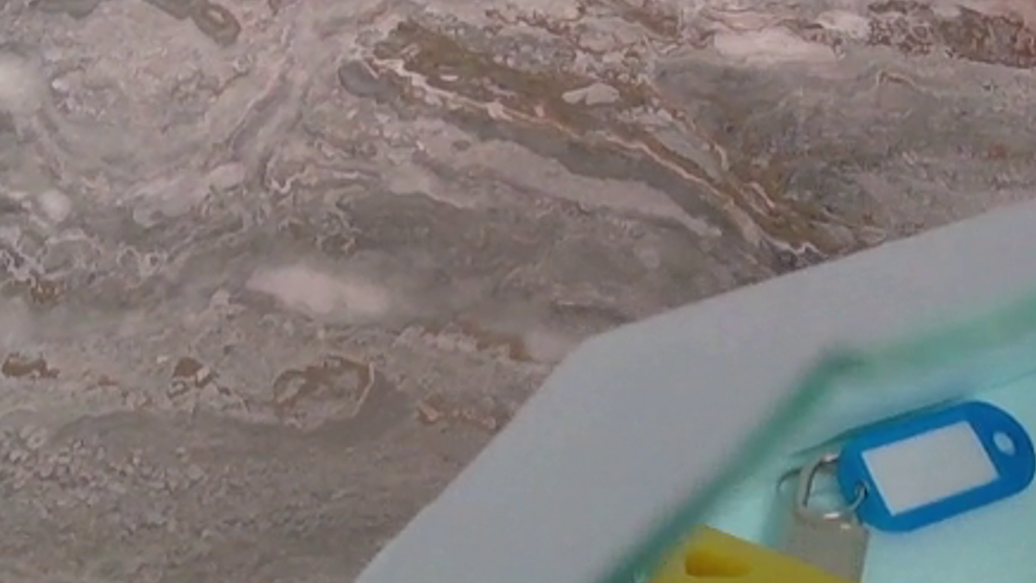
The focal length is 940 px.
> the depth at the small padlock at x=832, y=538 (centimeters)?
19.4 centimeters
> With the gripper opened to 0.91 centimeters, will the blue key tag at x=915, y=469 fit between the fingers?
no
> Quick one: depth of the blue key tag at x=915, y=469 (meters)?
0.203 meters
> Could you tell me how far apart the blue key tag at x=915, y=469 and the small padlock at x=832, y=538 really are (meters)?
0.025 meters
